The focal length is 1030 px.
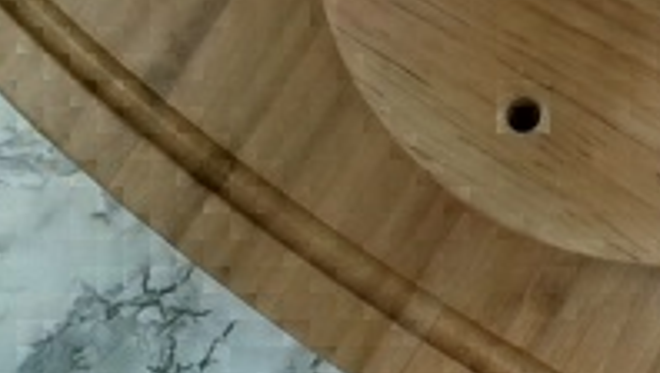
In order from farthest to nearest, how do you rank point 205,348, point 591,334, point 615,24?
point 205,348, point 591,334, point 615,24

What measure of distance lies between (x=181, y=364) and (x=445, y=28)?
0.12 meters

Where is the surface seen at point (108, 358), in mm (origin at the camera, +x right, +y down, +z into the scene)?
(-53, 42, 268)

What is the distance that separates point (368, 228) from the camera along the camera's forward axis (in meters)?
0.23

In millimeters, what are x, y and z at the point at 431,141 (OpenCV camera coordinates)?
(19, -8, 196)

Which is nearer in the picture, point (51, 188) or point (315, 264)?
point (315, 264)

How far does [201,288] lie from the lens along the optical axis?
26.2 centimetres

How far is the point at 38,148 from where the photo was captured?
0.28 m

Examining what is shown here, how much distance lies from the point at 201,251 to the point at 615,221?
0.324 feet

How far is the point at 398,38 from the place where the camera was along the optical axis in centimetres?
19.6

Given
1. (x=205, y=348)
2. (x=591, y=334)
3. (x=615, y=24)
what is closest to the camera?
(x=615, y=24)

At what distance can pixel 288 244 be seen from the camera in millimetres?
238

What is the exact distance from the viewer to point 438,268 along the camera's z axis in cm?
23.0

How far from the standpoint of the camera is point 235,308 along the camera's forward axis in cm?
25.9

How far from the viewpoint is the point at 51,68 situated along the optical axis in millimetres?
254

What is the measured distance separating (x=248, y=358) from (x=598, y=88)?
11.6 cm

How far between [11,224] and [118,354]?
4.4 centimetres

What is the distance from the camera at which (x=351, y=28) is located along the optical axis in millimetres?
200

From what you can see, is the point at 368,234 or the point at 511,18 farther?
the point at 368,234

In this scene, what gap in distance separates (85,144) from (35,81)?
20 millimetres

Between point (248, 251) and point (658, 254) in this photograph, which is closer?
point (658, 254)

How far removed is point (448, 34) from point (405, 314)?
2.72 inches

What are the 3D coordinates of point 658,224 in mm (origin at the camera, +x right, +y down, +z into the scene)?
(60, 7, 186)
